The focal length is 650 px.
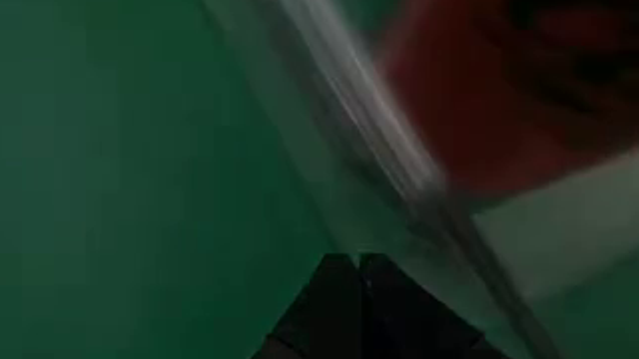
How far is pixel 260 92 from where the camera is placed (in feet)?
0.64

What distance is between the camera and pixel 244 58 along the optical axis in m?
0.20

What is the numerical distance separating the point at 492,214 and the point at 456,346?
0.13 metres

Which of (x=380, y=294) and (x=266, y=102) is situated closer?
(x=380, y=294)

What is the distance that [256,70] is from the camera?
0.20 metres

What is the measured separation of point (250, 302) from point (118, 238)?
0.04 meters

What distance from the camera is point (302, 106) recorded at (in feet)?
0.64

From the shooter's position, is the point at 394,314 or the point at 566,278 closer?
the point at 394,314

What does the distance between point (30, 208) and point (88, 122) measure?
2.9 centimetres

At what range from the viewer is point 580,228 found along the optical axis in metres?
0.20

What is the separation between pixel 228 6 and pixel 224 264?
0.08 meters

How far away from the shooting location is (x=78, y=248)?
0.583 feet

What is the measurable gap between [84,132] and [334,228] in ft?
0.25

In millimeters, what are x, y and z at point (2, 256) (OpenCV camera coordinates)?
(-88, 21, 174)

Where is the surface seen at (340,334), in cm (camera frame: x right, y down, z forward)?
(0.2, 1.8, 7.6)

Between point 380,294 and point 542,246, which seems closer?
point 380,294

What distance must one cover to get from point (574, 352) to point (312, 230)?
0.08 metres

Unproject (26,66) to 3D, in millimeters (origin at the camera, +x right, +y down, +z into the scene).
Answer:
(-86, -33, 186)

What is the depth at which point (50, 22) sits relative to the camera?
0.623 feet

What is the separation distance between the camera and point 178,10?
0.20 meters

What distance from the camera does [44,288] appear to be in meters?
0.17
